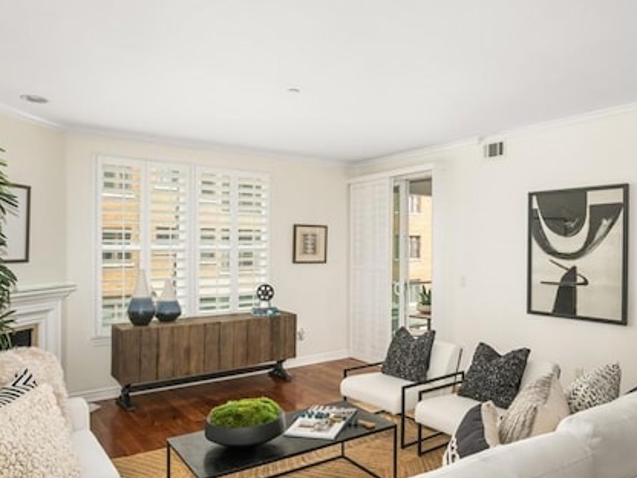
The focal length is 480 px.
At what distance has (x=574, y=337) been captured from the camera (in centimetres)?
375

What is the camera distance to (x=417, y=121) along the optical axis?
4.12 metres

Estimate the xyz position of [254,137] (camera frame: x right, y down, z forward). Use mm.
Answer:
(-611, -1004, 4860)

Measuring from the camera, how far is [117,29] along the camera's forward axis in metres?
2.53

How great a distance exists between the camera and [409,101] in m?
3.57

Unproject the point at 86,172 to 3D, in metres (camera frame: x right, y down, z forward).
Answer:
(-2.12, -0.61, 4.68)

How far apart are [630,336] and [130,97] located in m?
4.10

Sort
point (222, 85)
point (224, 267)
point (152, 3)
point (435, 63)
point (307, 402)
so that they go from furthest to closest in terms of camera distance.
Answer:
point (224, 267) → point (307, 402) → point (222, 85) → point (435, 63) → point (152, 3)

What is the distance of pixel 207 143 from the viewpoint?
5.18 meters

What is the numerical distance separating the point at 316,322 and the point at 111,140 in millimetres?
3012

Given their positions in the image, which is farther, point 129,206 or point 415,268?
point 415,268

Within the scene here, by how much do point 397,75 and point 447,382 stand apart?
7.49 ft

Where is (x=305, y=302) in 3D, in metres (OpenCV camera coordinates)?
(-0.14, 0.78, 5.90)

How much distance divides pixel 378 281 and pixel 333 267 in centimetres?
73

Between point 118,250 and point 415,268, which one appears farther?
point 415,268

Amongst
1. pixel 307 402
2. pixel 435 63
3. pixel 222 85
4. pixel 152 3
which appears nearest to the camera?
pixel 152 3

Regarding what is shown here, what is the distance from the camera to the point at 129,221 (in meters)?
4.85

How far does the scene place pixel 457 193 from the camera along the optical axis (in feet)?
15.8

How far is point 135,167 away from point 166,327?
1.59 metres

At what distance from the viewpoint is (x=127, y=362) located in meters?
4.37

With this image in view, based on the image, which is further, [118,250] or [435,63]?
[118,250]

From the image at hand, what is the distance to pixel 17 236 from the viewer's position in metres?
4.13

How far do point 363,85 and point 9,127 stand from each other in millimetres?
2860
